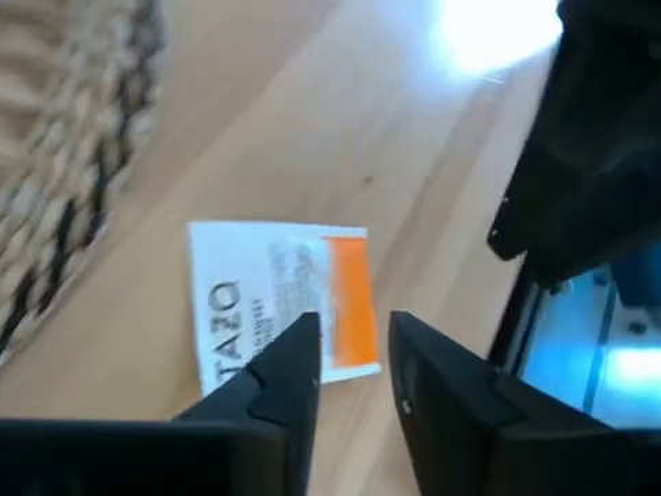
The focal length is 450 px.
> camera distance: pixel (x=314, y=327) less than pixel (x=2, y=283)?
Yes
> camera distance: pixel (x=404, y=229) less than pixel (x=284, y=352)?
No
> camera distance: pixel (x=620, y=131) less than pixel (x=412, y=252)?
Yes
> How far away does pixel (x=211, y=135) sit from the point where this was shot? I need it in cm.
Approx. 18.1cm
